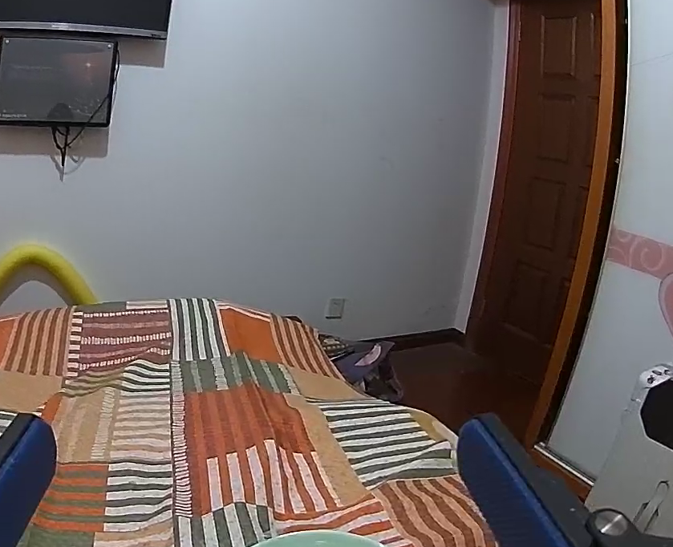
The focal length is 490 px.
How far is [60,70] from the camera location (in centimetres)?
124.3

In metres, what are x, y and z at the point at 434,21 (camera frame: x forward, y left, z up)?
(2.102, -0.502, 1.186)

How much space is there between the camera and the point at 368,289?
2.298 m

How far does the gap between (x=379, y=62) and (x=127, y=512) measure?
1.975 meters

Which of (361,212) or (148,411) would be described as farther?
(361,212)

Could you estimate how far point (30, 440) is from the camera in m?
0.087

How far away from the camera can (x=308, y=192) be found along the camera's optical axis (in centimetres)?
196.3

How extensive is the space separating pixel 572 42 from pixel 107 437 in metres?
2.390

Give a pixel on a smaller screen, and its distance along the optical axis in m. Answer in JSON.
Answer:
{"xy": [54, 80], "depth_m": 1.241}

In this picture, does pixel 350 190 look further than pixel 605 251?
Yes

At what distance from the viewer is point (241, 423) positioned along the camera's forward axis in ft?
2.005

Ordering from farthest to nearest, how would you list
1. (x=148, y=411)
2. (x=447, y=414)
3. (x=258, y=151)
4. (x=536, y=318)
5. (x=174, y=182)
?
(x=536, y=318)
(x=447, y=414)
(x=258, y=151)
(x=174, y=182)
(x=148, y=411)

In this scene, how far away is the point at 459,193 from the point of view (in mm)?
2476

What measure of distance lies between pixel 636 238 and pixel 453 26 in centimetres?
144.7

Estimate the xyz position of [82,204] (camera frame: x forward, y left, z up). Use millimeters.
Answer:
(1473, 838, 236)

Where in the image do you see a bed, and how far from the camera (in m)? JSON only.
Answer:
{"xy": [178, 401], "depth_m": 0.673}

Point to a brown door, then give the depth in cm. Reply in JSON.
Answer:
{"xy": [551, 176], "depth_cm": 215.4}

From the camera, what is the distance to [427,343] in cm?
261.9

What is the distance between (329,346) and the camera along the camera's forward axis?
1.852 meters

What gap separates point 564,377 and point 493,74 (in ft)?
5.410
